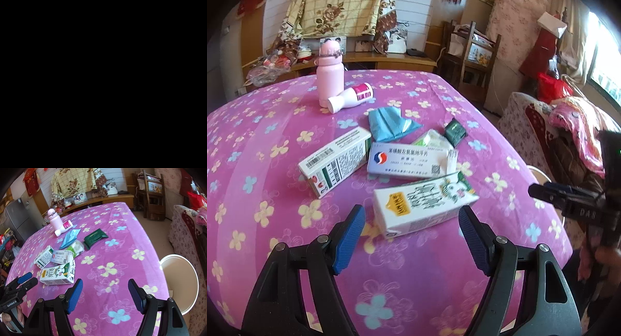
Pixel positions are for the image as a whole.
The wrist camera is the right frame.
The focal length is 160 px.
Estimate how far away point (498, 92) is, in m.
1.393
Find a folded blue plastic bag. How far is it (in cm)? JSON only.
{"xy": [391, 124], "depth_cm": 28.2}
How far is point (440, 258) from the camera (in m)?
0.163
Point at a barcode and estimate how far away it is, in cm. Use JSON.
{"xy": [319, 157], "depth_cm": 16.6}
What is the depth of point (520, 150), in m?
0.816
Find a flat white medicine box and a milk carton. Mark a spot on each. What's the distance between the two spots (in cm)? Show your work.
Flat white medicine box: at (411, 160), depth ≈ 22.0 cm
Milk carton: at (421, 204), depth ≈ 16.4 cm
Difference across the image ≈ 5.0 cm
Depth difference = 22.0 − 16.4 = 5.6 cm
Total distance = √(difference across the image² + depth difference²) = √(5.0² + 5.6²) = 7.5 cm
